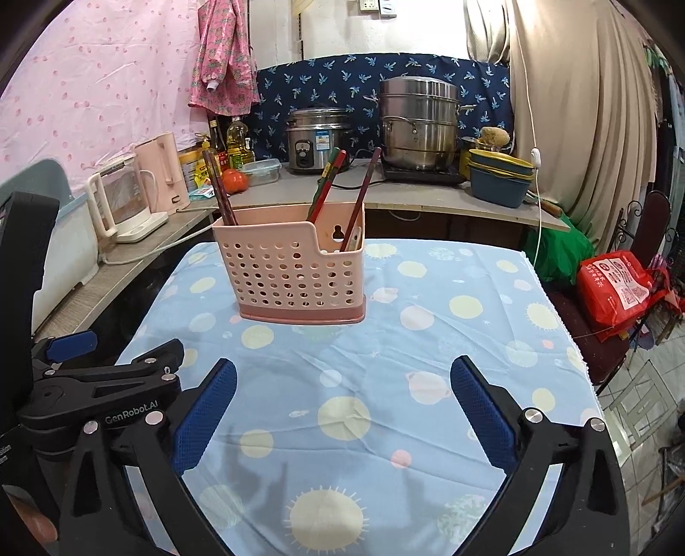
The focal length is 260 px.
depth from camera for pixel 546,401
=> Maybe 220 mm.
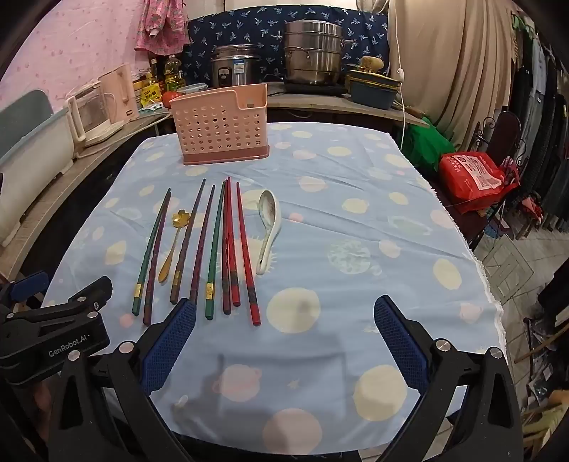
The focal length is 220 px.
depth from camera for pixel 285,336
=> Maybe 187 mm.
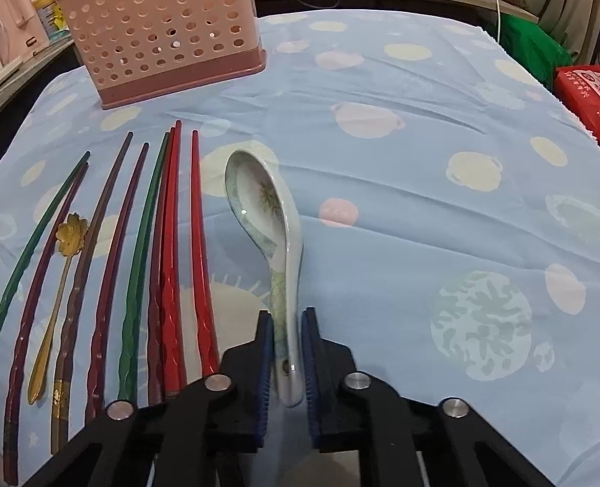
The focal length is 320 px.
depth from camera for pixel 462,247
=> Maybe 141 mm.
